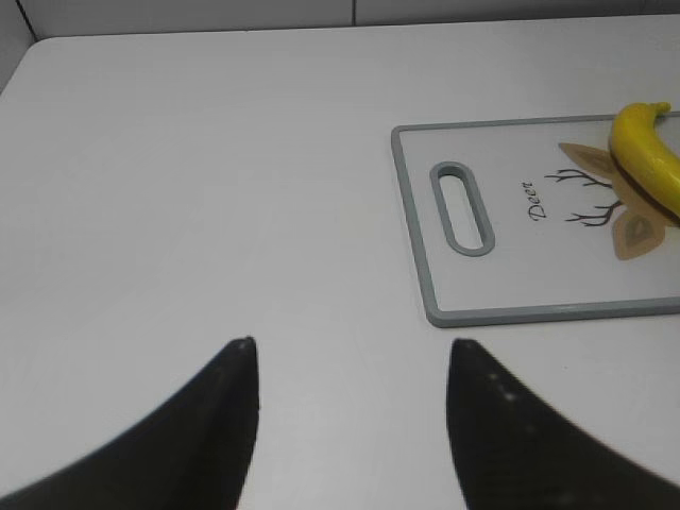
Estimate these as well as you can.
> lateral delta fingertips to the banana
The off-center distance of the banana from the gripper centerline is 10.0 inches to the right.
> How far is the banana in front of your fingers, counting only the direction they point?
The remaining forward travel before the fingers are even with the banana is 13.6 inches.
